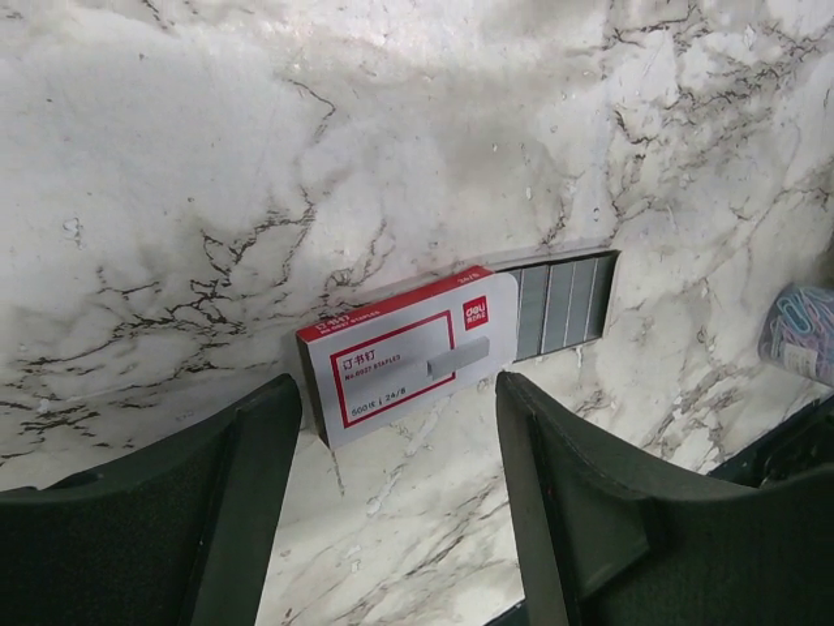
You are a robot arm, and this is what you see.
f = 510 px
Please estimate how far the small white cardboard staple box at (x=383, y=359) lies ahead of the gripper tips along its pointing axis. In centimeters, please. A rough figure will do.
1
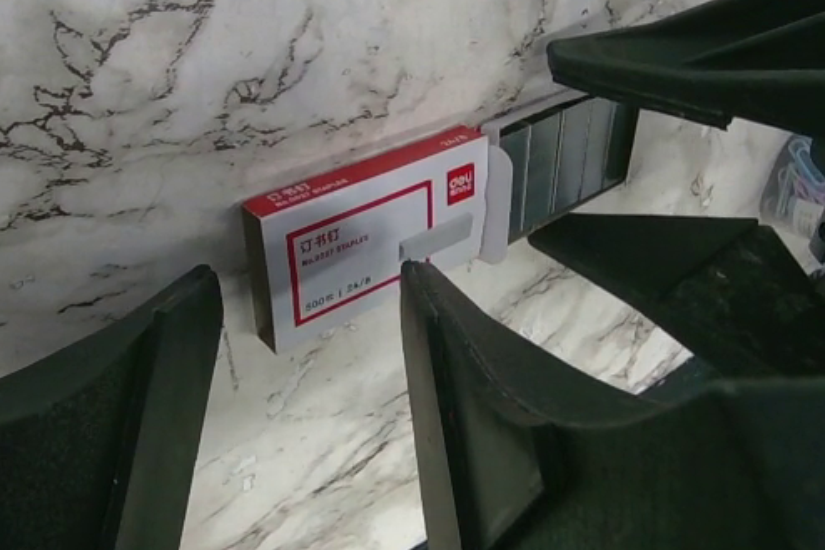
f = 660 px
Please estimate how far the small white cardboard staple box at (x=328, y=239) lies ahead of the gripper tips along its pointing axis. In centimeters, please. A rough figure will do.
1
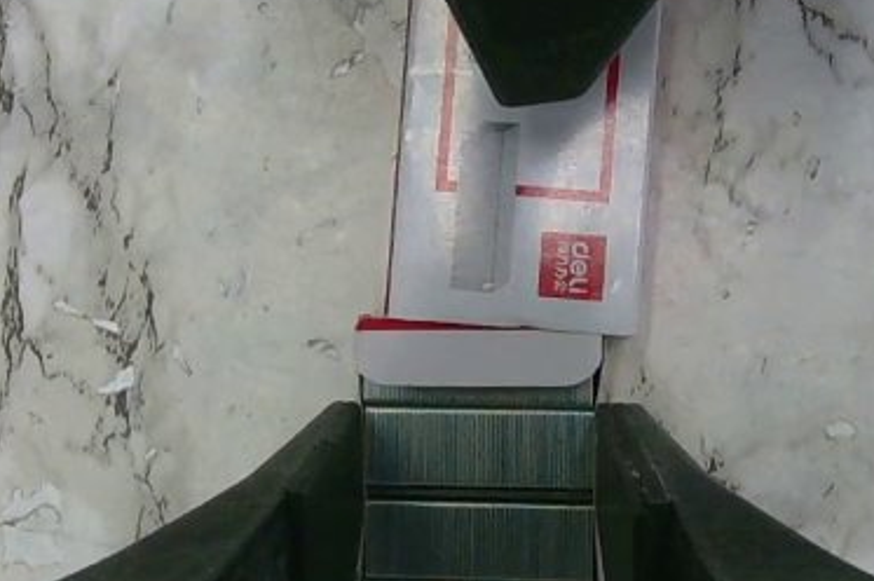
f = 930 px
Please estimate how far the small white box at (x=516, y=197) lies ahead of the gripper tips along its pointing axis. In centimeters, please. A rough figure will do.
2
